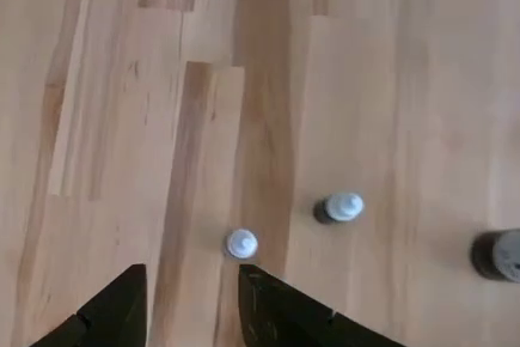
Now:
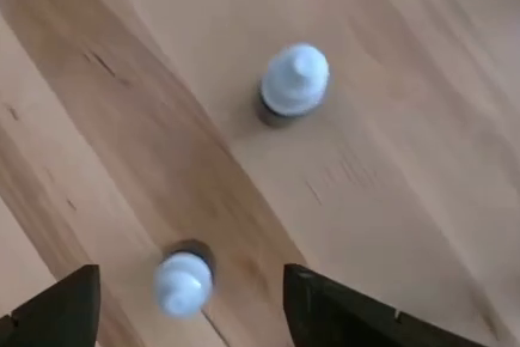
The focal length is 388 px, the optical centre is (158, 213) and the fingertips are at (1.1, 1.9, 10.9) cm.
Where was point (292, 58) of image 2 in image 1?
[352, 197]
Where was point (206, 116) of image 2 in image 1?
[292, 192]
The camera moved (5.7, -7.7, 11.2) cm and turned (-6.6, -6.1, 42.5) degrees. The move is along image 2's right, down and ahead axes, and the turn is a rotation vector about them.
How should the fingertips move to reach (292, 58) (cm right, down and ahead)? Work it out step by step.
Same point in image 1: (352, 197)
Lens distortion: small
Without the rotation = (352, 197) rotated by (6.6, 6.1, -42.5) degrees = (325, -1)
Disparity in y = -1 - 58 = -59 px
Pixels from centre = -1 - 213 = -214 px
Depth = (focal length * move down - pixels from centre * move ahead) / disparity = (388 * (-7.7) - (-214) * 11.2) / (-59) = (-2987.6 - (-2396.8)) / (-59) = -590.8 / (-59) = 10.0 cm
Right of the camera = (x - centre x) * depth / focal length = (292 - 158) * 10.0 / 388 = 3.5 cm
Down from the camera = (y - centre y) * depth / focal length = (58 - 213) * 10.0 / 388 = -4.0 cm
Offset = (right, down, depth) - fingertips = (3.5, -4.0, 10.0) - (1.1, 1.9, 10.9) = (2.4, -5.9, -0.9) cm
Is that point where the fingertips would close? no
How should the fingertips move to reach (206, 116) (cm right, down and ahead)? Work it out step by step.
Same point in image 1: (292, 192)
Lens distortion: small
Without the rotation = (292, 192) rotated by (6.6, 6.1, -42.5) degrees = (271, 42)
Disparity in y = 42 - 116 = -74 px
Pixels from centre = 42 - 213 = -171 px
Depth = (focal length * move down - pixels from centre * move ahead) / disparity = (388 * (-7.7) - (-171) * 11.2) / (-74) = (-2987.6 - (-1915.2)) / (-74) = -1072.4 / (-74) = 14.5 cm
Right of the camera = (x - centre x) * depth / focal length = (206 - 158) * 14.5 / 388 = 1.8 cm
Down from the camera = (y - centre y) * depth / focal length = (116 - 213) * 14.5 / 388 = -3.6 cm
Offset = (right, down, depth) - fingertips = (1.8, -3.6, 14.5) - (1.1, 1.9, 10.9) = (0.7, -5.5, 3.6) cm
Is that point where the fingertips would close? no
